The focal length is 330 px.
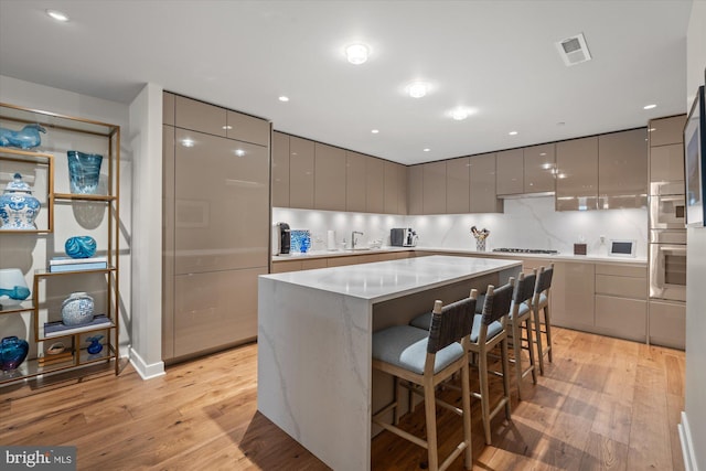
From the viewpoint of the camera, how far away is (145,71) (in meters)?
2.53

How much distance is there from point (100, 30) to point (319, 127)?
222cm

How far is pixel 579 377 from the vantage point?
280 cm

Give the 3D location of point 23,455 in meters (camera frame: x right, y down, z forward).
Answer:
(-1.85, 1.23, 1.85)

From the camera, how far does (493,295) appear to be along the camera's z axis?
5.95 feet

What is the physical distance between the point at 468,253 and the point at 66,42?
15.9 feet

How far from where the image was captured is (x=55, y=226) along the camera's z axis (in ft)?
9.42

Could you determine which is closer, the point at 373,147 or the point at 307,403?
the point at 307,403

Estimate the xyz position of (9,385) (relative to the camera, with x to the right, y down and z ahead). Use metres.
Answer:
(-2.68, 1.17, 2.58)

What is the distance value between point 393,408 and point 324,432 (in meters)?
0.52

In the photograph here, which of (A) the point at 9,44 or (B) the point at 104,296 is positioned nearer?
(A) the point at 9,44

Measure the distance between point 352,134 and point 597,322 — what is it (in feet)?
12.2

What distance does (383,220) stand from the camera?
6.15m

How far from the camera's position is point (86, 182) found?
9.24 ft

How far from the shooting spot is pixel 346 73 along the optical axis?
2.54m

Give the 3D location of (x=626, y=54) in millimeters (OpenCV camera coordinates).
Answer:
(1837, -1217, 2223)

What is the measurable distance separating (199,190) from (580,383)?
12.1ft

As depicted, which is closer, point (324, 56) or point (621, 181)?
point (324, 56)

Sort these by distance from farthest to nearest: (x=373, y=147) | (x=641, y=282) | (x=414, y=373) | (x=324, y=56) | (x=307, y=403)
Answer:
(x=373, y=147)
(x=641, y=282)
(x=324, y=56)
(x=307, y=403)
(x=414, y=373)

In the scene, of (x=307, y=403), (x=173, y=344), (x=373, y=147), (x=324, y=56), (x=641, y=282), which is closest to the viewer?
(x=307, y=403)

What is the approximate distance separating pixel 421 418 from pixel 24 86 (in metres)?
4.01

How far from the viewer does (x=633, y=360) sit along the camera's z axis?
3.19 meters

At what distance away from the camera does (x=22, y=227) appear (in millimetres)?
2496
